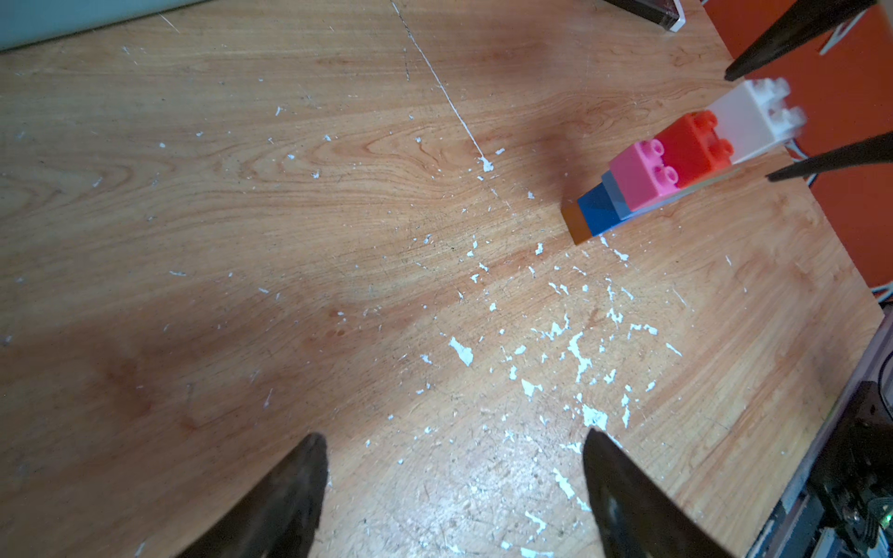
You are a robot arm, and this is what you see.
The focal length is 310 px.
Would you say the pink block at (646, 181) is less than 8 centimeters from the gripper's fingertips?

No

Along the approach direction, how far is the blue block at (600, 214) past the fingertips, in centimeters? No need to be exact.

17

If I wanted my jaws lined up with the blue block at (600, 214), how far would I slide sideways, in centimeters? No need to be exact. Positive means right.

+11

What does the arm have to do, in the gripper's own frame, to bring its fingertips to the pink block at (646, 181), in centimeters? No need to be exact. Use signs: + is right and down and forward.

[+11, -5, +12]

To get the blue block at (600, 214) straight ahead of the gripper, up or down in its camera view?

up

